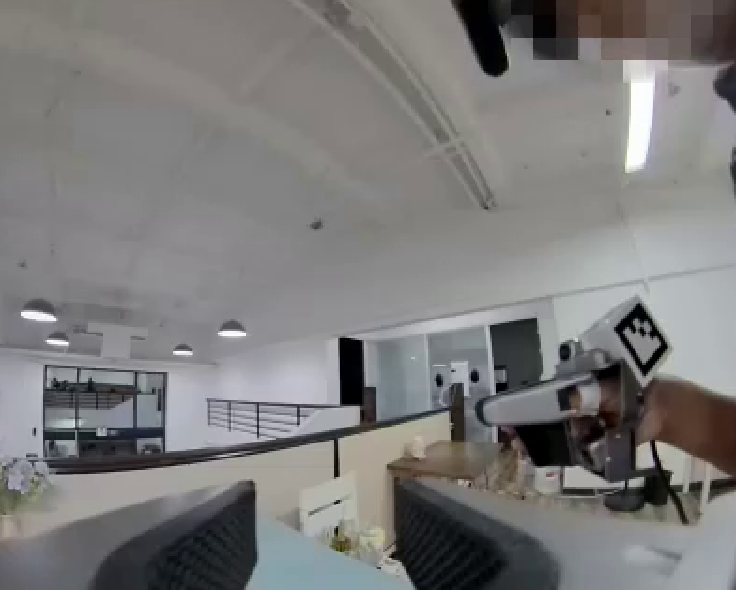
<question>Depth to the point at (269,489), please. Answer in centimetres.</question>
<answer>98.8 cm</answer>
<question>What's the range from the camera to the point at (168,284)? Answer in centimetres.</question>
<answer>469.6 cm</answer>
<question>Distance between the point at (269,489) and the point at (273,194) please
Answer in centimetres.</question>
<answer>314.7 cm</answer>
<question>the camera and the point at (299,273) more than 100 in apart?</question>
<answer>yes</answer>
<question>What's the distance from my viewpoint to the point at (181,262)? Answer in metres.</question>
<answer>4.215 m</answer>
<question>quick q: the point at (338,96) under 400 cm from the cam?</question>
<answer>yes</answer>
